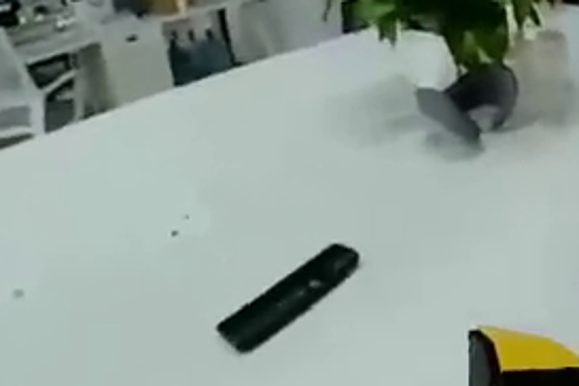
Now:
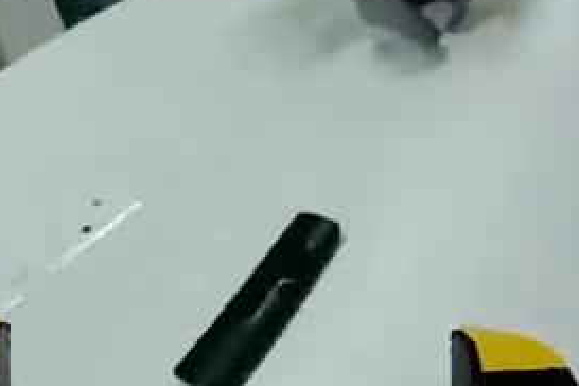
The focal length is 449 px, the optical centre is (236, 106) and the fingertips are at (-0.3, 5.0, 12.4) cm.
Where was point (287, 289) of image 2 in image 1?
[314, 289]
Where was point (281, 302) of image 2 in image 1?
[305, 297]
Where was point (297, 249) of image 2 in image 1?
[326, 266]
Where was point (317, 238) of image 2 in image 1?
[342, 262]
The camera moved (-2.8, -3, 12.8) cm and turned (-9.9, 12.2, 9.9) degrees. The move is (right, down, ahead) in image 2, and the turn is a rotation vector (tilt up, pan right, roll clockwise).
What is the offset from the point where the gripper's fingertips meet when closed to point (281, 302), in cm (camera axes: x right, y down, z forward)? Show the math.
Same point in image 1: (305, 297)
Lens distortion: large, but it mostly cancels out here
Corrected for the turn = (305, 297) rotated by (9.9, -12.2, -9.9) degrees = (231, 203)
Disparity in y = 203 − 302 = -99 px
Pixels from centre = 203 − 106 = 97 px
Depth = (focal length × move down − pixels from centre × move ahead) ÷ disparity = (449 × (-3) − 97 × 12.8) ÷ (-99) = (-1347 − 1241.6) ÷ (-99) = -2588.6 ÷ (-99) = 26.1 cm
Right of the camera ≈ 2.8 cm
Down from the camera ≈ 12.2 cm
Offset = (right, down, depth) − fingertips = (2.8, 12.2, 26.1) − (-0.3, 5.0, 12.4) = (3.1, 7.2, 13.7) cm
Would the fingertips close on that exact spot? no
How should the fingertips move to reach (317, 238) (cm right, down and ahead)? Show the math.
Same point in image 1: (342, 262)
Lens distortion: too large to triangulate
Depth ≈ 30.2 cm
Right of the camera ≈ 5.6 cm
Down from the camera ≈ 9.2 cm
Offset = (right, down, depth) − fingertips = (5.6, 9.2, 30.2) − (-0.3, 5.0, 12.4) = (5.9, 4.2, 17.8) cm
Would the fingertips close on that exact spot? no
